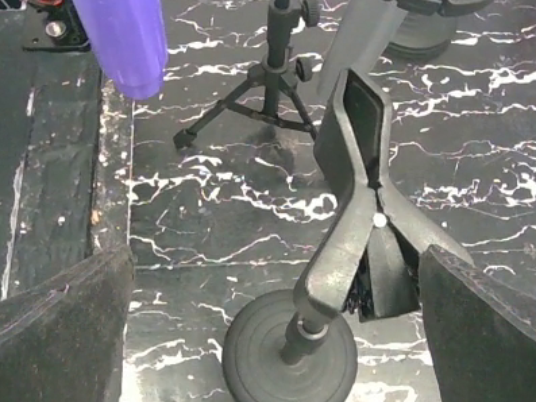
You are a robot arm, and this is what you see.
Question: distance gripper fingertips→the round-based stand at [288, 398]?
Options: 0.305 meters | 0.045 meters | 0.085 meters | 0.161 meters
Answer: 0.305 meters

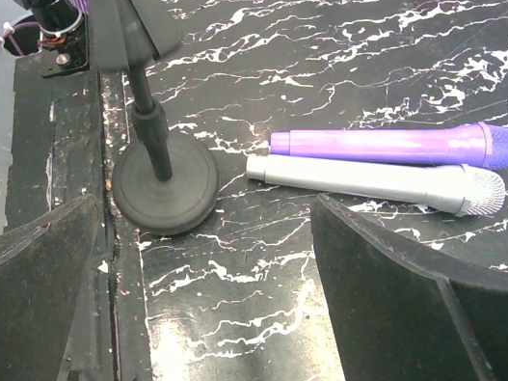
Question: distance gripper fingertips→the silver-grey microphone at [459, 189]?
Options: 0.204 meters | 0.296 meters | 0.431 meters
Answer: 0.296 meters

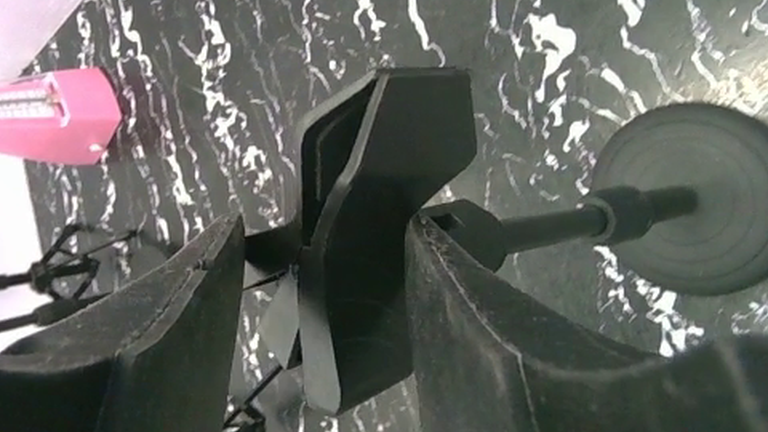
Question: distance gripper fingertips→the round-based stand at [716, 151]?
Options: 0.592 meters | 0.298 meters | 1.176 meters
Answer: 0.298 meters

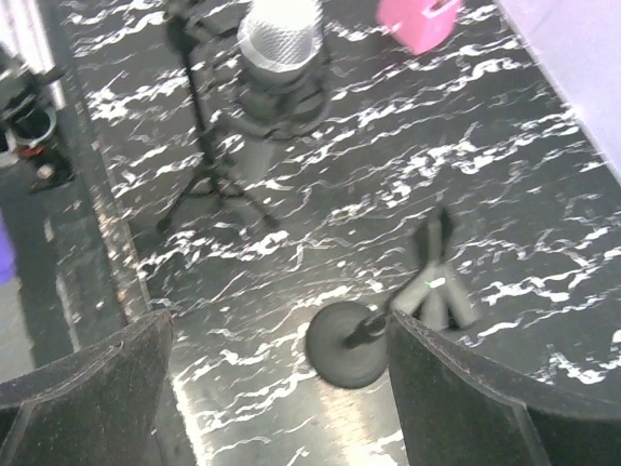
Question: distance gripper fingertips→the silver-grey microphone?
Options: 0.094 meters | 0.363 meters | 0.185 meters
Answer: 0.185 meters

